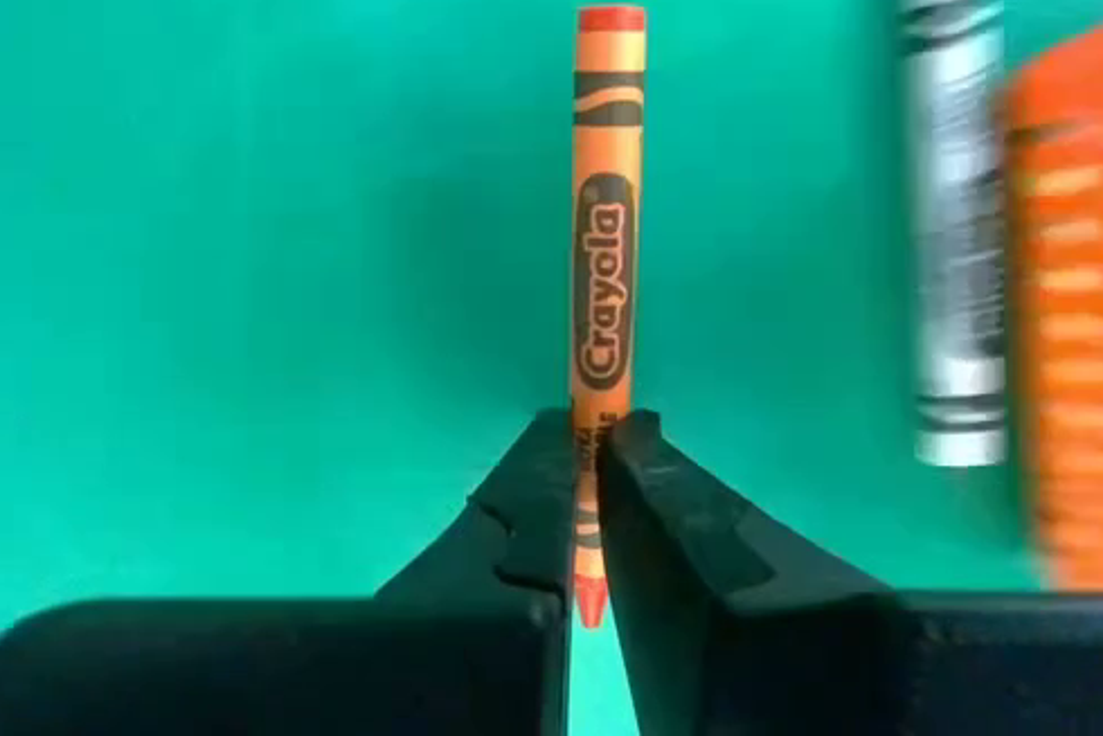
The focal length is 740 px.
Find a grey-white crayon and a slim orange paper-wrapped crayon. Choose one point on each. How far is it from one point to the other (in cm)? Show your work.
Grey-white crayon: pixel (946, 196), depth ≈ 10.8 cm
Slim orange paper-wrapped crayon: pixel (602, 264), depth ≈ 9.5 cm
Gap across the image ≈ 5.4 cm
Depth gap = 10.8 − 9.5 = 1.3 cm
Total distance = √(gap across the image² + depth gap²) = √(5.4² + 1.3²) = 5.6 cm
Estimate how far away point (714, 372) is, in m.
0.12
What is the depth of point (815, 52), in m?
0.11
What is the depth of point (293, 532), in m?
0.12
